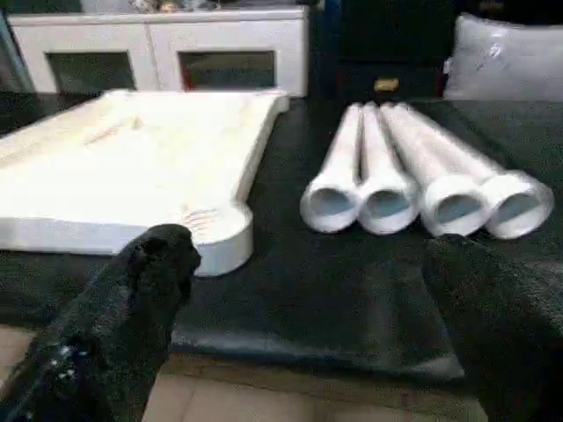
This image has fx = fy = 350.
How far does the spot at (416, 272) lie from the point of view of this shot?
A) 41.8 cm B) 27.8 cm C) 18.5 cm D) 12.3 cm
B) 27.8 cm
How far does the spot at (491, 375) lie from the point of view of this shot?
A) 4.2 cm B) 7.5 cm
B) 7.5 cm
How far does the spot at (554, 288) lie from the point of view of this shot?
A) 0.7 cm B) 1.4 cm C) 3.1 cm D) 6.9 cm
D) 6.9 cm
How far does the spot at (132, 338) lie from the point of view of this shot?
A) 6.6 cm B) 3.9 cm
A) 6.6 cm
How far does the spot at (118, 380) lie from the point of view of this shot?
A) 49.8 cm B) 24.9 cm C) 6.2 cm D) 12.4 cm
C) 6.2 cm
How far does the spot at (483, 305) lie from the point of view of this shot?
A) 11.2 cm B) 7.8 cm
B) 7.8 cm
